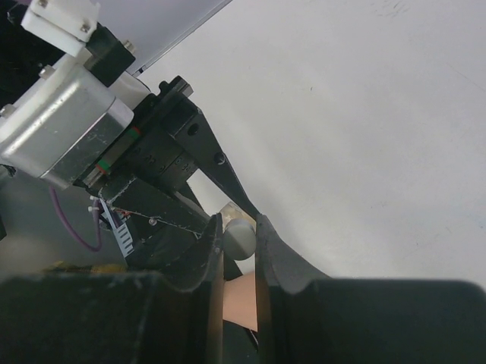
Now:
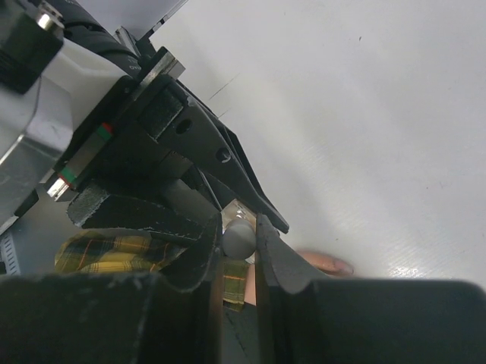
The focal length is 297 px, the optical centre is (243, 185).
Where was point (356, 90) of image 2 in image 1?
[311, 129]
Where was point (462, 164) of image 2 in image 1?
[397, 186]
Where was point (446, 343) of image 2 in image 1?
on the gripper
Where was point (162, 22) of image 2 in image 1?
[140, 71]
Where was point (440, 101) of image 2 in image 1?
[377, 137]
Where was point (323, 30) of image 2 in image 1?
[282, 81]
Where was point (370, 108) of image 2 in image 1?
[323, 143]
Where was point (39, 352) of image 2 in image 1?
on the gripper
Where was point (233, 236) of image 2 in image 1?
moved
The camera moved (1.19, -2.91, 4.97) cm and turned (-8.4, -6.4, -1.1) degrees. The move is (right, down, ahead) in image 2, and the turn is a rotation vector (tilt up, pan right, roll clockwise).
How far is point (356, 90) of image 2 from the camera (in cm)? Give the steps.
Same point in image 1: (311, 129)
Lens distortion: small
Corrected for the turn = (311, 129) rotated by (8.4, 6.4, 1.1) degrees = (352, 81)
Parallax in y = 81 - 90 = -9 px, too small to triangulate
Depth by eye: about 40.2 cm
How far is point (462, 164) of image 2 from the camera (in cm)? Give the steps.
Same point in image 1: (397, 186)
Lens distortion: small
Corrected for the turn = (397, 186) rotated by (8.4, 6.4, 1.1) degrees = (444, 144)
Parallax in y = 144 - 164 = -20 px
Pixels from centre = 144 - 185 = -41 px
Depth = (focal length * move down - pixels from centre * move ahead) / parallax = (297 * (-2.91) - (-41) * 4.97) / (-20) = (-864.27 - (-203.77)) / (-20) = -660.5 / (-20) = 33.0 cm
